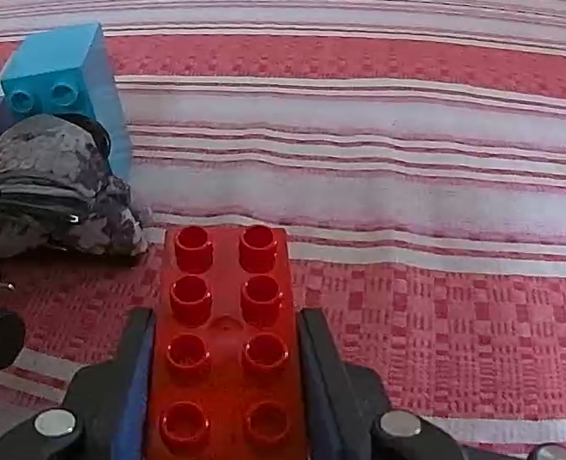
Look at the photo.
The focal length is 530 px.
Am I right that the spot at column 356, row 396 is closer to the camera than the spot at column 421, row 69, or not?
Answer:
yes
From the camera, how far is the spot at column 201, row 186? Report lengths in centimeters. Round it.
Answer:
21 centimetres
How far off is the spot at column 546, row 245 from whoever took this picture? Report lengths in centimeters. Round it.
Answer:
18 centimetres
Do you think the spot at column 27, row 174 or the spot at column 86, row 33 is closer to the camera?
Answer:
the spot at column 27, row 174
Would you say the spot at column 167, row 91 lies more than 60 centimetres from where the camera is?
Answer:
no
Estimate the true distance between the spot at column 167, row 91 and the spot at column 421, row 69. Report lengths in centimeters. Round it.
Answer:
13 centimetres
